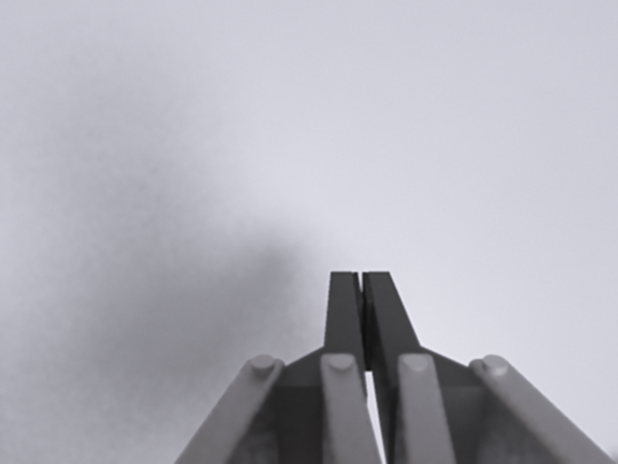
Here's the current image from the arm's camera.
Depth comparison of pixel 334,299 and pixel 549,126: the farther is pixel 549,126.
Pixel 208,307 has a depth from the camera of 0.229 metres.
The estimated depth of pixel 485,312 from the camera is 0.235 metres.
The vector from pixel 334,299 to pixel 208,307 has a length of 0.117 metres.
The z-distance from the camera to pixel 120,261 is 0.229 metres.
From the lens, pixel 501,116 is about 0.246 metres away.
